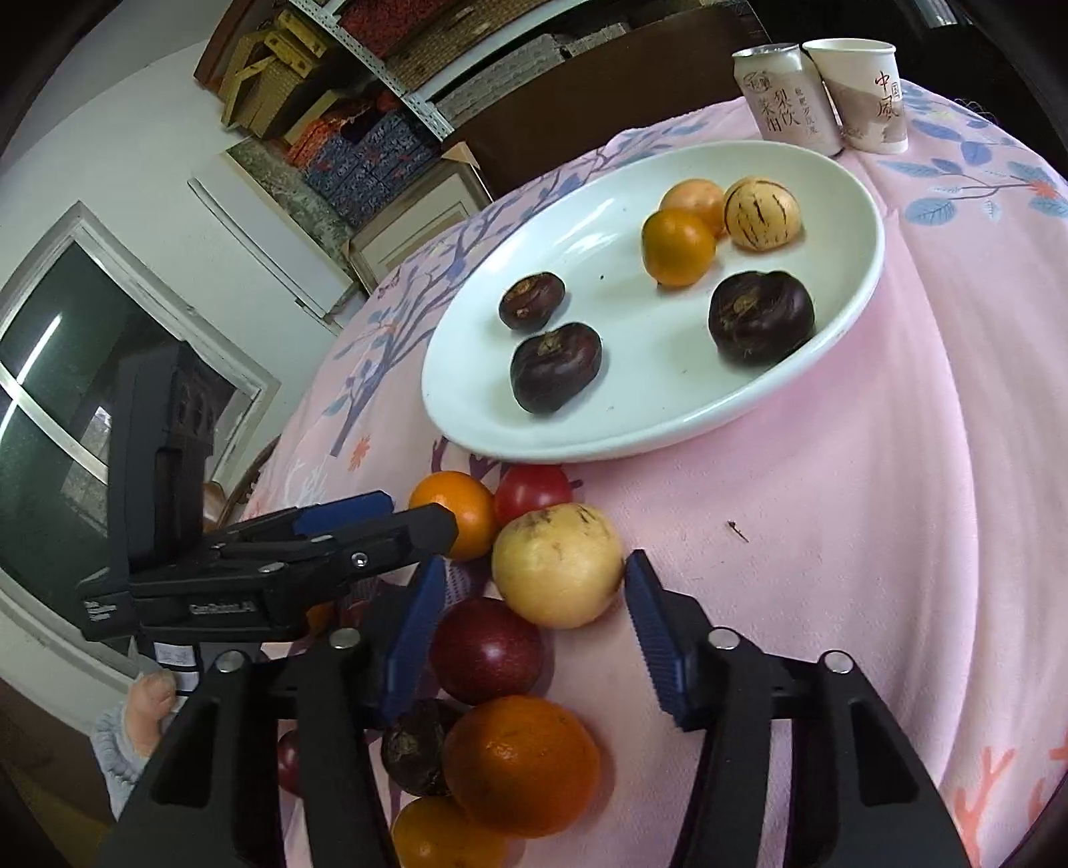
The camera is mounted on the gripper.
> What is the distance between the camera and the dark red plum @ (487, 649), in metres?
The dark red plum @ (487, 649) sits about 0.112 metres away.
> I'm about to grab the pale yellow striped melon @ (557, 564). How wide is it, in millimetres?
Roughly 40 millimetres.
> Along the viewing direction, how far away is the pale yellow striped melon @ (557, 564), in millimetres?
Depth: 109 millimetres.
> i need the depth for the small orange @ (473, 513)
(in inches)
Its depth is about 6.2 inches.
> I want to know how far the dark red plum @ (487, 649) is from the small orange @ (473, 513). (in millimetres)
My estimate is 58 millimetres.
